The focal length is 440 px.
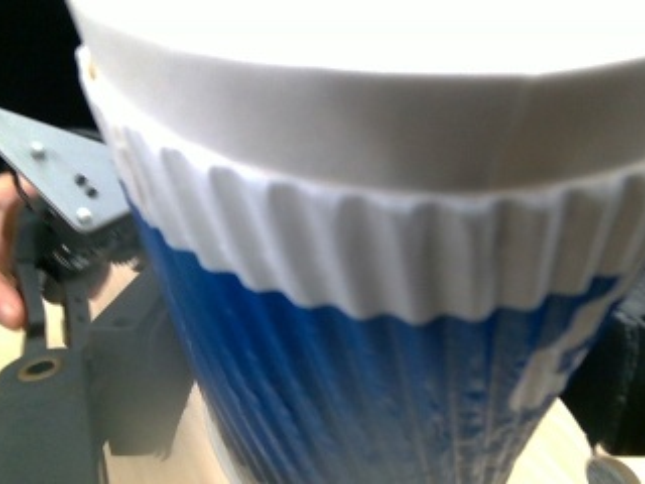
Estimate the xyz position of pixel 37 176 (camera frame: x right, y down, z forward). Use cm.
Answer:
(-12.4, -2.8, 18.9)

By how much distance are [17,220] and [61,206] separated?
0.066 meters

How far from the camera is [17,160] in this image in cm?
18.5

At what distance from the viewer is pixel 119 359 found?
6.7 cm

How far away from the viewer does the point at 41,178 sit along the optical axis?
0.189m

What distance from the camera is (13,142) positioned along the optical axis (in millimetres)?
185

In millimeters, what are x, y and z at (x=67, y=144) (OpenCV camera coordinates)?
(-118, -45, 201)

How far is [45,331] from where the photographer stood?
0.707 feet

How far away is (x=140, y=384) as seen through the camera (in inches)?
2.68

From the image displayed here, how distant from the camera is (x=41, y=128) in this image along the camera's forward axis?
0.193m

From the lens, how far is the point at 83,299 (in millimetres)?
235

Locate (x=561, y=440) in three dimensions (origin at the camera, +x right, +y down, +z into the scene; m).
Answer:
(0.240, 0.200, 0.438)

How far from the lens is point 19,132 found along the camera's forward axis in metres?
0.187
